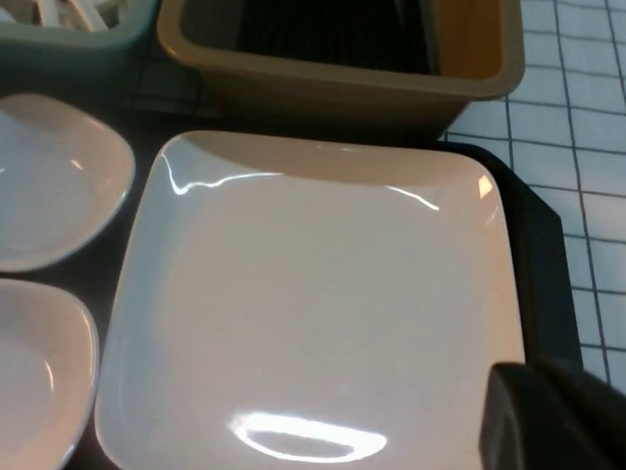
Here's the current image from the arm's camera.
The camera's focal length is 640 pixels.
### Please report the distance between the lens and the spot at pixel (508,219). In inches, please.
Roughly 17.3 in from the viewpoint.

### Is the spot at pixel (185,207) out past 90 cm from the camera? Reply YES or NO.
NO.

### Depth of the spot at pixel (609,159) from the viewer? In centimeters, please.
About 49.2 cm.

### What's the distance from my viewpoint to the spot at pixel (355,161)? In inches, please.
It's about 17.5 in away.

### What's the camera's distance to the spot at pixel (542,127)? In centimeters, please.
About 50.4 cm.

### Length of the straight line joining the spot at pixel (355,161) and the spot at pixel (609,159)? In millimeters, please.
Somewhere around 199 mm.

